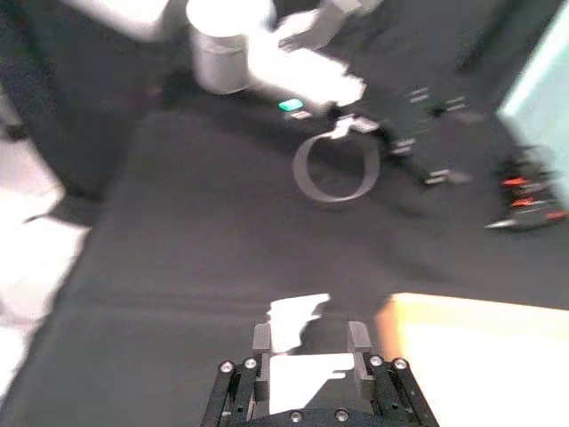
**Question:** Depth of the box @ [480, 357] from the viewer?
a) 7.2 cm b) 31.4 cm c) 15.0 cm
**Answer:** b) 31.4 cm

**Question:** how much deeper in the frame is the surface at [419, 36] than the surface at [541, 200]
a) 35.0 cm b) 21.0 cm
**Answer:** a) 35.0 cm

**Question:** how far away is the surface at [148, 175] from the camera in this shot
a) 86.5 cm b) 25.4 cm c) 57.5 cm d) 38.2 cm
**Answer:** d) 38.2 cm

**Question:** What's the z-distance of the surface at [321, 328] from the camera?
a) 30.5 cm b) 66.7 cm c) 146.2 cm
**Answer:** a) 30.5 cm

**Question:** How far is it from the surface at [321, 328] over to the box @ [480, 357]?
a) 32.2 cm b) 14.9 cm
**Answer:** b) 14.9 cm

